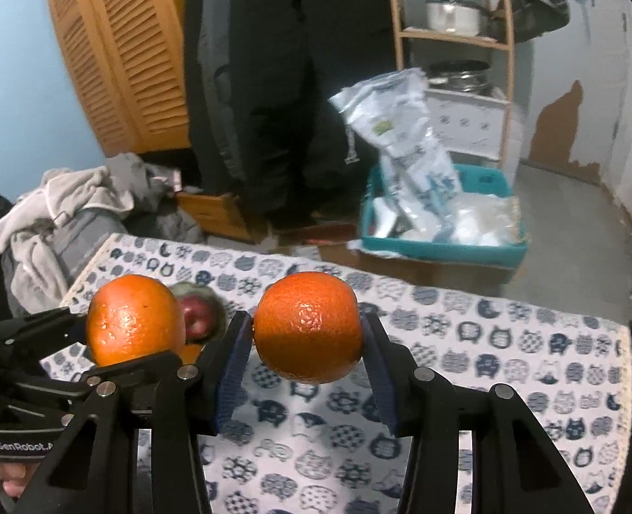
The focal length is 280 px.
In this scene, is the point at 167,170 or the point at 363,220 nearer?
the point at 363,220

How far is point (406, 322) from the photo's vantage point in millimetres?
379

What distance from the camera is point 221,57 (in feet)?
1.532

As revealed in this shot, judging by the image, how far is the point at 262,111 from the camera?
0.502 m

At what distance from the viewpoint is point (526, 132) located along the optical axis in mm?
1107

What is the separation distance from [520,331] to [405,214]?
0.331 metres

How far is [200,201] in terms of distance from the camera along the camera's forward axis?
3.227 feet

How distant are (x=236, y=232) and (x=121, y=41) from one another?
2.717 feet

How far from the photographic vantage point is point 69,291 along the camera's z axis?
0.504 m

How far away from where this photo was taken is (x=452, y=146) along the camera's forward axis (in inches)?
24.97

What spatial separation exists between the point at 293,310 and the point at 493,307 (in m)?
0.368

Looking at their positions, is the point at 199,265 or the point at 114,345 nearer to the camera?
the point at 114,345

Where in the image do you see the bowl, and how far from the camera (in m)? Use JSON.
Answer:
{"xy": [215, 305], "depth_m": 0.414}

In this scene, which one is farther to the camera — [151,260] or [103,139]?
[103,139]

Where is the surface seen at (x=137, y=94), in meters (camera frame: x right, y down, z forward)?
(-0.588, -0.539, 0.683)

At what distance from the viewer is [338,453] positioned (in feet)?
0.913

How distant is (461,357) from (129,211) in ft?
2.867

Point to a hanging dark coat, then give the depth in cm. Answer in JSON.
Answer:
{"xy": [280, 90], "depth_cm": 48.7}

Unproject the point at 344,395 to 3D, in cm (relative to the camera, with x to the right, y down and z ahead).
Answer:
(3.7, 17.6, 32.7)
